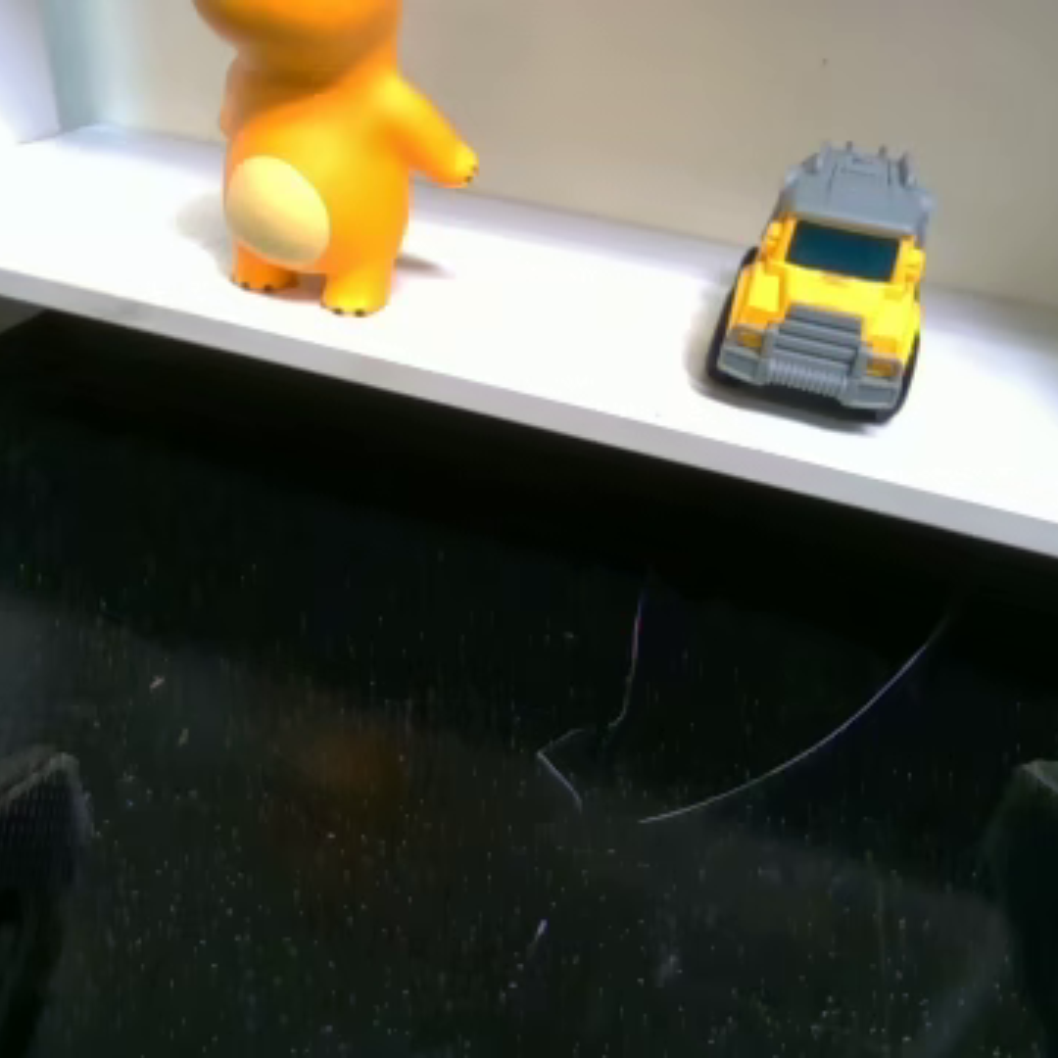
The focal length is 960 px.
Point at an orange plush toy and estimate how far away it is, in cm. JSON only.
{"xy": [330, 121], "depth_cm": 30.8}
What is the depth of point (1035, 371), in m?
0.363
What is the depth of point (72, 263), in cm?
36.0
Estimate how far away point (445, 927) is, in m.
0.248
